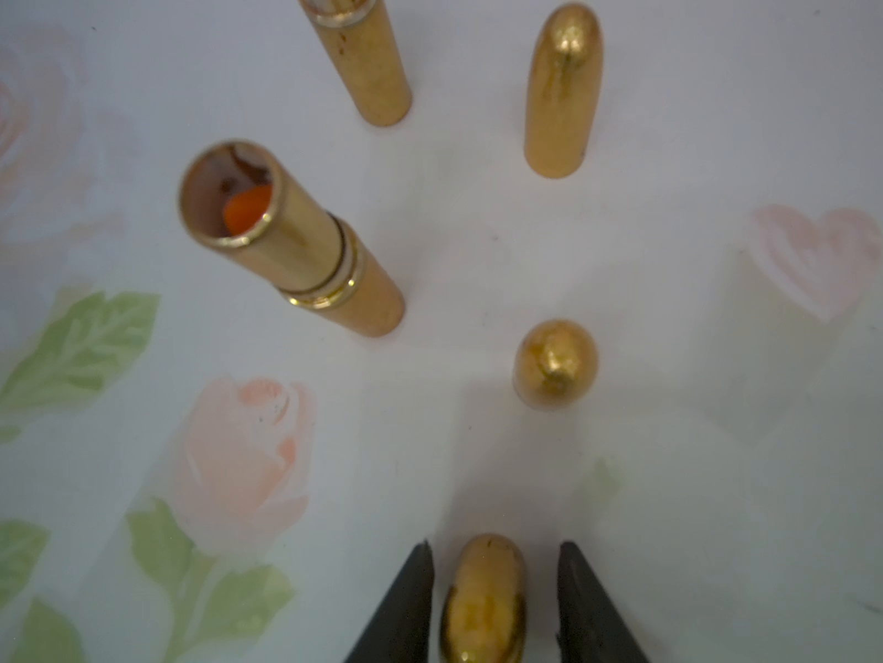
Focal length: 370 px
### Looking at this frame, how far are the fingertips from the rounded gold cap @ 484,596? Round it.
2 centimetres.

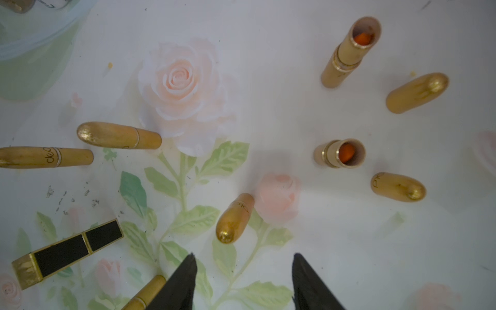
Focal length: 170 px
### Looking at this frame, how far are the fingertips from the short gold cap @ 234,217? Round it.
3 centimetres.

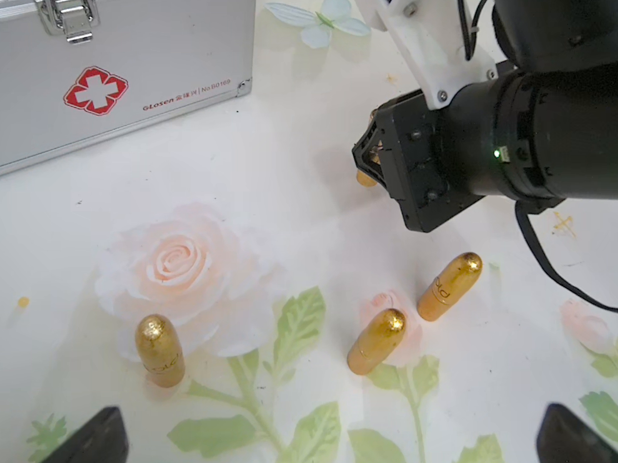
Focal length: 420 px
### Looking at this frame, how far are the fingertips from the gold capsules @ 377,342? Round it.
14 centimetres.

